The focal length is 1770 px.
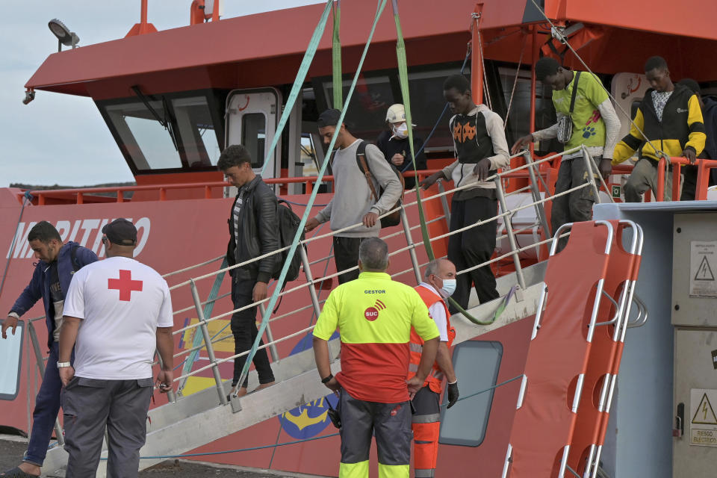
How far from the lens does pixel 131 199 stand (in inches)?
995

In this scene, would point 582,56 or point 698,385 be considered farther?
point 582,56

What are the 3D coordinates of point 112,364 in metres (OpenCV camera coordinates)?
(-1.41, 0.72, 10.16)

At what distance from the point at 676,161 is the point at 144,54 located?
40.4 ft

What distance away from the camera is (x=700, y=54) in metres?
18.8

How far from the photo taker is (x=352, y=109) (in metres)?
21.1

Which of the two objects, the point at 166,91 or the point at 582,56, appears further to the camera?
the point at 166,91

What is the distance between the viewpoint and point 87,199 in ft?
89.5

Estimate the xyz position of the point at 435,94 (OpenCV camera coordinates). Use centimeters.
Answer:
(85, -159, 1947)

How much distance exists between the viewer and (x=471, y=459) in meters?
13.9

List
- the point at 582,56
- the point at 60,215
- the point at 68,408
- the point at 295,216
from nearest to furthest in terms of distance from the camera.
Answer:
the point at 68,408
the point at 295,216
the point at 582,56
the point at 60,215

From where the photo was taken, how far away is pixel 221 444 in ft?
54.7

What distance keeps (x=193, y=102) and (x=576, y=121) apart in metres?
10.9

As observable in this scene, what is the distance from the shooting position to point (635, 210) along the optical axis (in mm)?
11953

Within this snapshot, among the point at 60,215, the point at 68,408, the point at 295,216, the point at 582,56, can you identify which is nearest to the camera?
the point at 68,408

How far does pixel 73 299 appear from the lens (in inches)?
400

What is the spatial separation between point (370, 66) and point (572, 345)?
397 inches

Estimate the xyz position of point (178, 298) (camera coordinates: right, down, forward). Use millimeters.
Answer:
(-1985, 656, 19594)

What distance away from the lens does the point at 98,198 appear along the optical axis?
27.4m

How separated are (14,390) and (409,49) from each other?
20.7ft

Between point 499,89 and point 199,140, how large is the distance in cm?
744

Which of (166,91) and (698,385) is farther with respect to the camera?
(166,91)

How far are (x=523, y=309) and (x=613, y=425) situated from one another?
158cm
